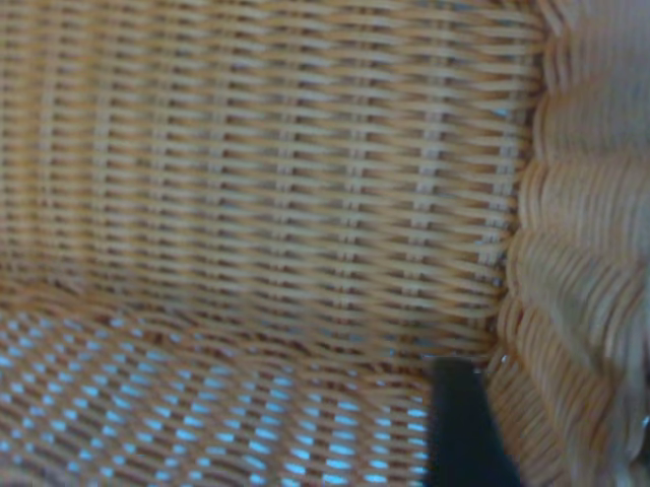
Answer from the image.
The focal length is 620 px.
1. What's the depth of the woven wall at [285, 183] in this frame (millimetres)?
212 mm
2. Estimate the distance from the camera to the spot at [142, 222]. Report lengths in millimetres.
228 mm
3. Checking: how far is the spot at [25, 145] from my camera right now (millimetres)?
235 mm
4. From this vantage point, how far off is the spot at [30, 273] (millimetres)?
245 mm
5. Farther one, the spot at [579, 56] or the spot at [256, 335]?
the spot at [256, 335]
6. Is the spot at [136, 118] out past 100 mm from the camera?
yes
